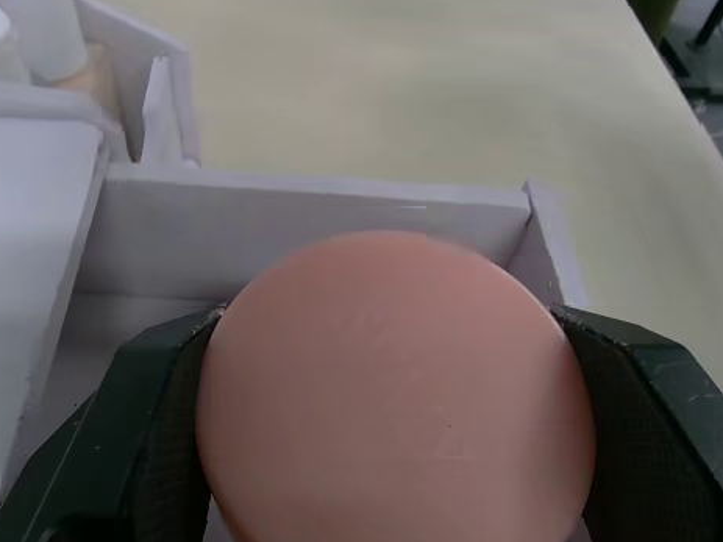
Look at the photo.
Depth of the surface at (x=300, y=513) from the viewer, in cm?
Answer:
It's roughly 6.8 cm from the lens.
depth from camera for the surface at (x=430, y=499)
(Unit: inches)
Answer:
The camera is 2.8 in from the surface at (x=430, y=499).
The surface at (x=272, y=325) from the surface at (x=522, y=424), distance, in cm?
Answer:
My estimate is 3.4 cm.
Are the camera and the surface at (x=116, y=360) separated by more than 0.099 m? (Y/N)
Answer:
N.
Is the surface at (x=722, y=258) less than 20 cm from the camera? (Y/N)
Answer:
N.
